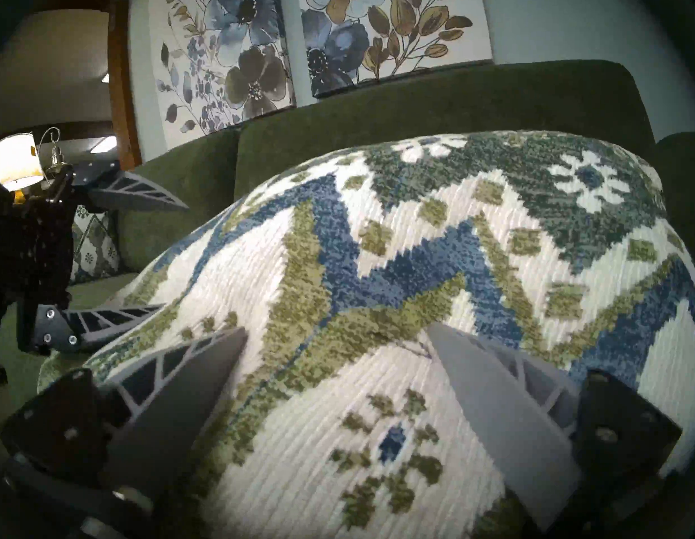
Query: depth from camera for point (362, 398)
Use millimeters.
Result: 76 mm
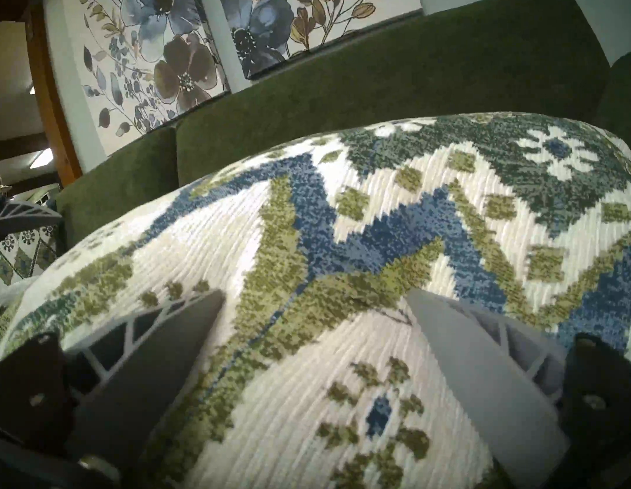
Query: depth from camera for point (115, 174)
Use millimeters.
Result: 804 mm
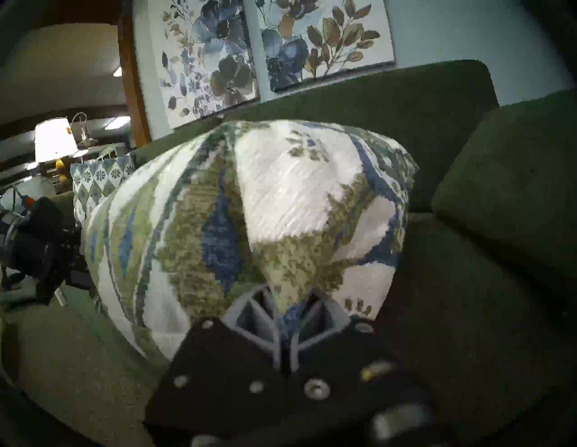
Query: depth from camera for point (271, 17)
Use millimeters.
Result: 950 mm
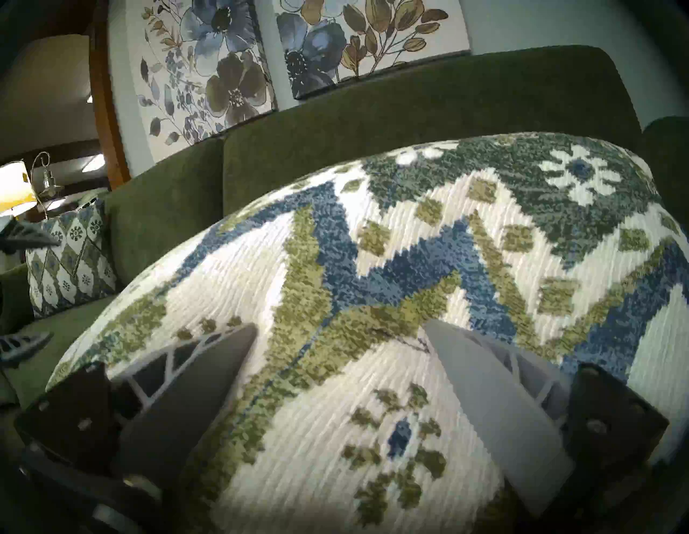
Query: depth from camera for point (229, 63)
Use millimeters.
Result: 927 mm
